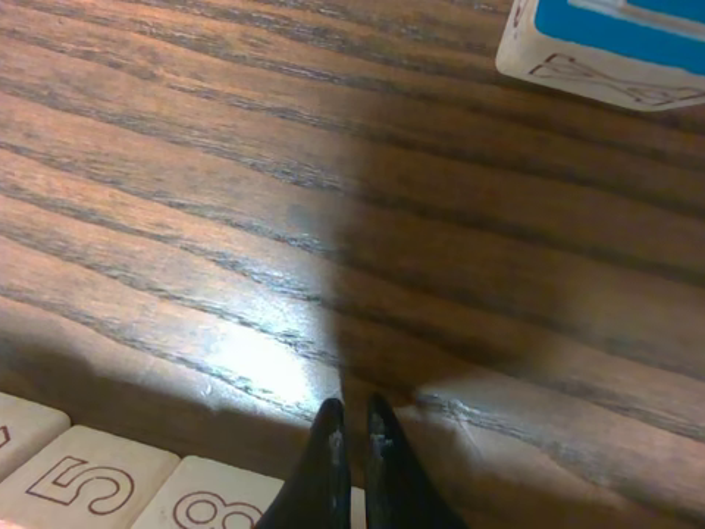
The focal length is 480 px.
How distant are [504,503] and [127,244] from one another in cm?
10.1

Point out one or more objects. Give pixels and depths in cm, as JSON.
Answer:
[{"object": "blue block", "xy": [652, 43], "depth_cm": 5.6}]

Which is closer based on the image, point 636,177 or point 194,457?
point 636,177

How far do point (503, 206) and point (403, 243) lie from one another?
20mm

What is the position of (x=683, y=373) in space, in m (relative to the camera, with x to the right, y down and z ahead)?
(0.064, 0.021, 0.094)

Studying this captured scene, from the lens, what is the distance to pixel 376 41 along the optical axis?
0.088 meters

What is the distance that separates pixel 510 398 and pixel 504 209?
0.040 m

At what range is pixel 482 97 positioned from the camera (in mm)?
88

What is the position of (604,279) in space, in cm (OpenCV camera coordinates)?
(4.8, 0.3, 9.2)

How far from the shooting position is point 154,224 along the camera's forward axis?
102mm

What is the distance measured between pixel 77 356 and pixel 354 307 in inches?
2.73

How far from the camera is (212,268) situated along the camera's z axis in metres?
0.103

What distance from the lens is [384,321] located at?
0.328 ft

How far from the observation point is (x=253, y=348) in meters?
0.106

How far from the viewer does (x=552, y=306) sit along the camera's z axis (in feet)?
0.310

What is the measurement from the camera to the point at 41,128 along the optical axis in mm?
101

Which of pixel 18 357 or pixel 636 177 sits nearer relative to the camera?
pixel 636 177
